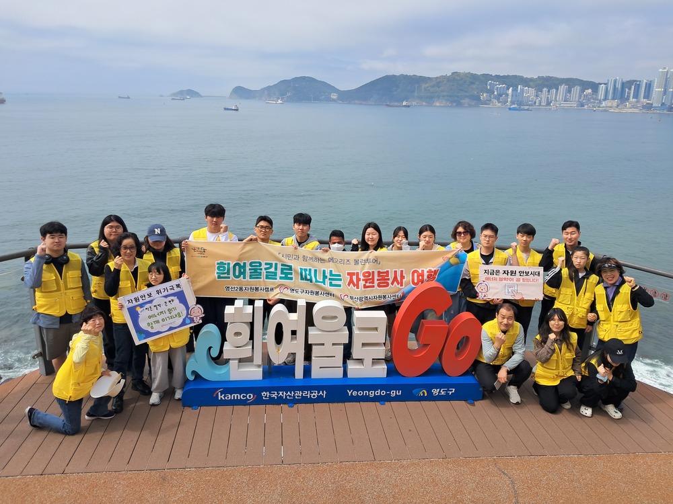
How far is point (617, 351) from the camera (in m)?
4.875
